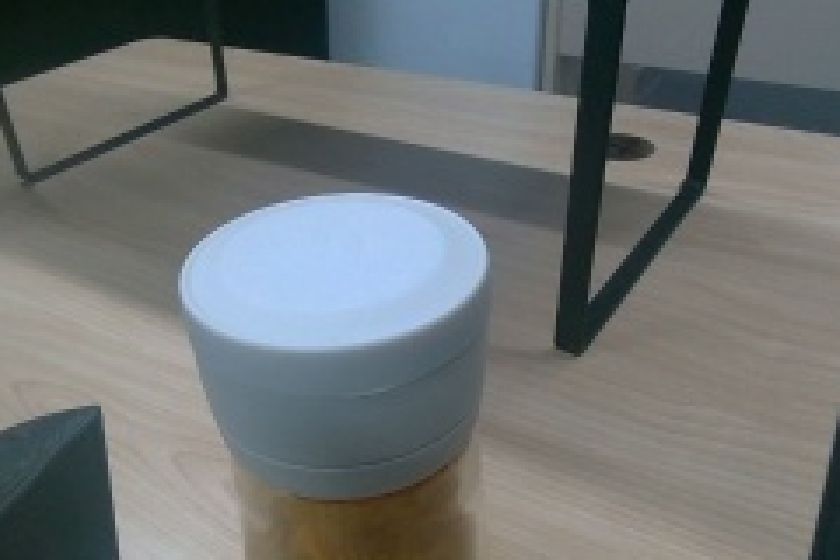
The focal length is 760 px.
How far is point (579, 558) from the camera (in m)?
0.303
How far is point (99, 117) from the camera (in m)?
0.747
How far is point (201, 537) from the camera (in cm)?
32.5
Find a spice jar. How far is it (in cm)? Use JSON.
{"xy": [337, 285], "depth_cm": 16.1}
